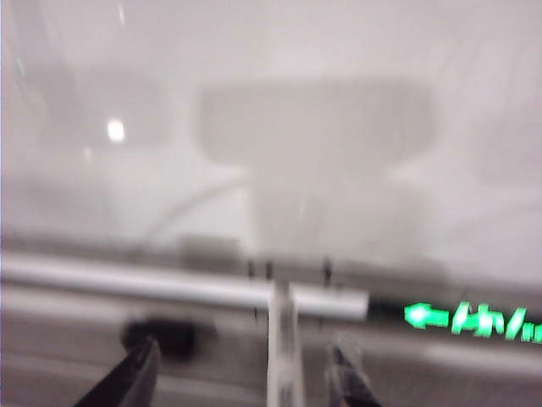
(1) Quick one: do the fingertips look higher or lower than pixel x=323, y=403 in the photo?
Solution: Higher.
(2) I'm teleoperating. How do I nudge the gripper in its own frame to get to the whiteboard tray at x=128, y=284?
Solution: Left 3.0 inches; down 2.7 inches; forward 3.8 inches.
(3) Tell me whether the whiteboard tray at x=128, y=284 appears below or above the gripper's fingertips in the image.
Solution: Above.
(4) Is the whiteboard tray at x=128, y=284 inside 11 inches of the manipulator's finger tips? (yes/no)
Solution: Yes.
